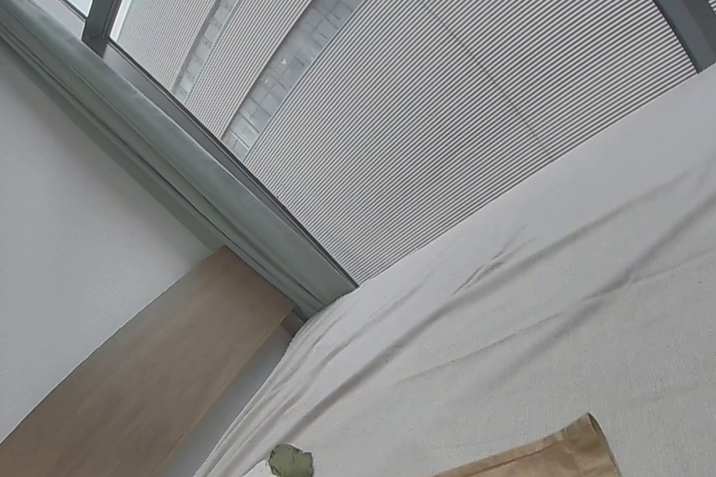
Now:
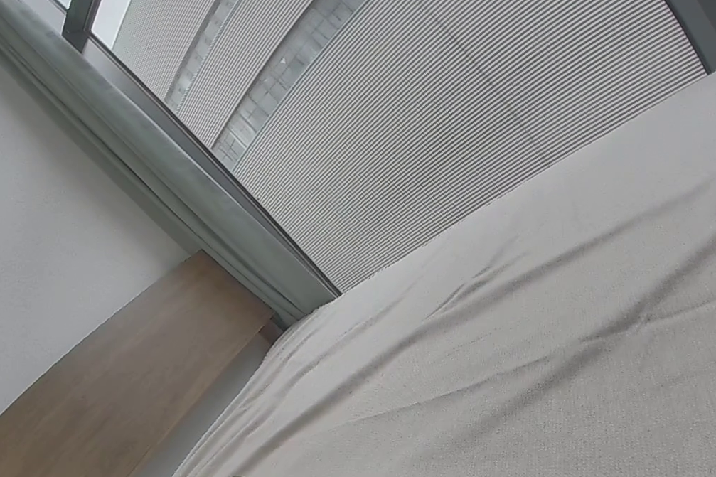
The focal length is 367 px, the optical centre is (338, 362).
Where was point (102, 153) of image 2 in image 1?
[124, 155]
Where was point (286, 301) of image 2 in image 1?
[307, 294]
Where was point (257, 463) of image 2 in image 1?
[300, 431]
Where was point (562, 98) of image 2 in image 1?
[563, 97]
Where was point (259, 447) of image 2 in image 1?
[300, 418]
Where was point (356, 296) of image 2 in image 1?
[378, 284]
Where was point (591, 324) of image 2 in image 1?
[592, 287]
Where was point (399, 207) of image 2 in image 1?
[414, 202]
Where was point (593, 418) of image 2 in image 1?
[597, 352]
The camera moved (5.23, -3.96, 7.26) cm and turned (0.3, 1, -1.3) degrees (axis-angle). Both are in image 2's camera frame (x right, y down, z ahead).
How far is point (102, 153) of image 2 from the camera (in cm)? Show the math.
In image 1: (124, 155)
Lens distortion: too large to triangulate
Depth by eye ≈ 117.1 cm
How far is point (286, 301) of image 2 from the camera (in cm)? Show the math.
In image 1: (307, 294)
Lens distortion: small
Without the rotation = (307, 294) rotated by (-0.3, -1, 1.3) degrees = (302, 295)
Disparity in x = 302 - 286 = 16 px
Pixels from centre = 302 - 338 = -36 px
Depth = (focal length · move right - pixels from centre · move ahead) / disparity = (367 · 5.23 - (-36) · 7.26) / 16 = (1919.41 - (-261.36)) / 16 = 2180.77 / 16 = 136.3 cm
